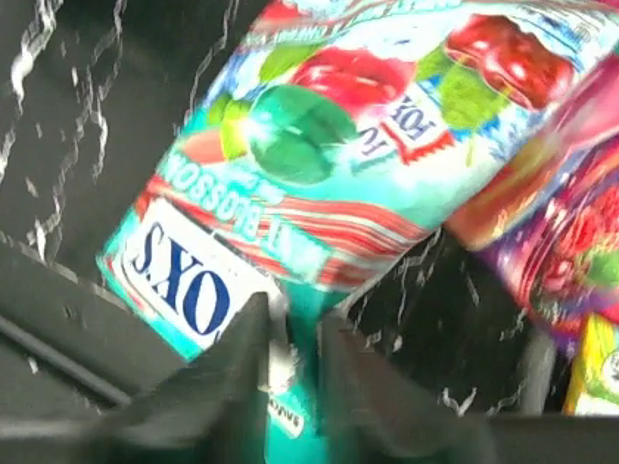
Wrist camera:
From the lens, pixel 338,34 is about 6.7 inches away.
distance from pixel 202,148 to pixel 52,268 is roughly 5.0 inches
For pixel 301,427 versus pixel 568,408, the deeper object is pixel 568,408.
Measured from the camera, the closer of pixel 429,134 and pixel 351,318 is pixel 429,134.
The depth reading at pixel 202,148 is 6.6 inches.
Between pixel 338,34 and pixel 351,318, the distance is 4.0 inches.
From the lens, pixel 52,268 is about 10.0 inches away.
